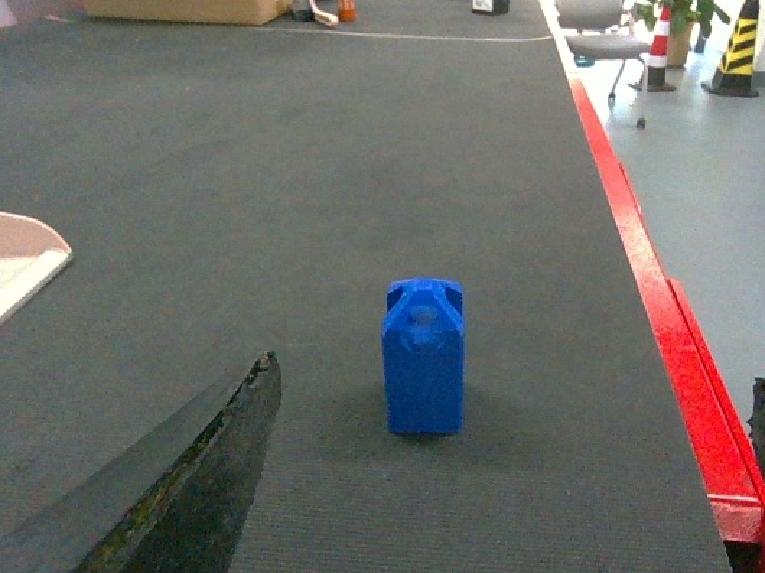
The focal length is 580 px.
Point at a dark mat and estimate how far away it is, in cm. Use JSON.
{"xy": [279, 176], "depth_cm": 68.3}
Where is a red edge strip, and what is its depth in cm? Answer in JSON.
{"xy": [640, 277], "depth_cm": 51.2}
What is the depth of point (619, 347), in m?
0.427
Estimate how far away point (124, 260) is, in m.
0.517
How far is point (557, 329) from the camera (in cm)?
44.3
